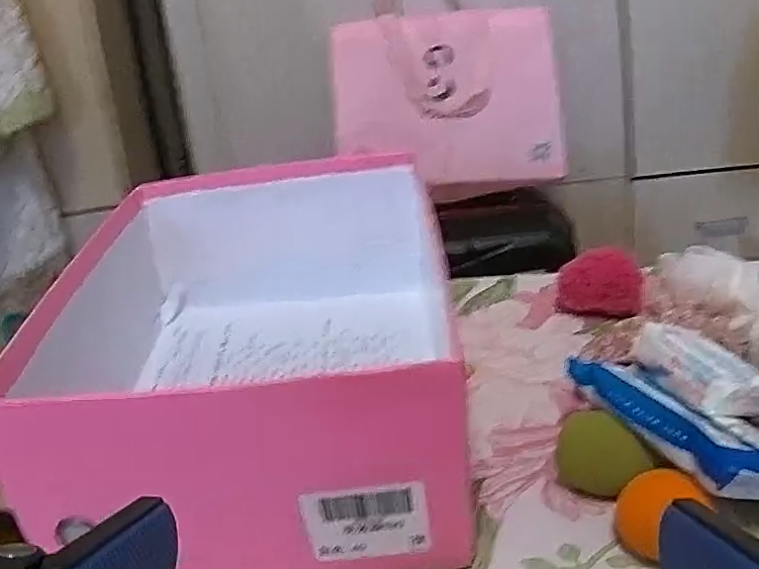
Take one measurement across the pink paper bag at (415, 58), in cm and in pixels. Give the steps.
Real span ≈ 31.5 cm
Edges: (332, 68), (552, 43)
Apparent span = sqrt((552 - 332)^2 + (68 - 43)^2) = 221 px
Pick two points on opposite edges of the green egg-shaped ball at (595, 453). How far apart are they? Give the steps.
Real span ≈ 4.2 cm
Edges: (561, 483), (627, 427)
Apparent span = sqrt((627 - 561)^2 + (483 - 427)^2) = 87 px
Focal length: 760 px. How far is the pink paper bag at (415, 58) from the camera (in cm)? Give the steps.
Depth = focal length * real span / apparent span = 760 * 31.5 / 221 = 108.3 cm
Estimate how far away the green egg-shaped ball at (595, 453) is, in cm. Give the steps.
Depth = focal length * real span / apparent span = 760 * 4.2 / 87 = 36.7 cm
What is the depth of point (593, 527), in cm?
34.0
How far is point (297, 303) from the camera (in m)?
0.56
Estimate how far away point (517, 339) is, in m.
0.50
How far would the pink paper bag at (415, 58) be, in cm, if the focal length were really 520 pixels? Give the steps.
Depth = focal length * real span / apparent span = 520 * 31.5 / 221 = 74.1 cm
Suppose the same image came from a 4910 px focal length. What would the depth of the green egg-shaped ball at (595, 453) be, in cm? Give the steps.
Depth = focal length * real span / apparent span = 4910 * 4.2 / 87 = 237.0 cm
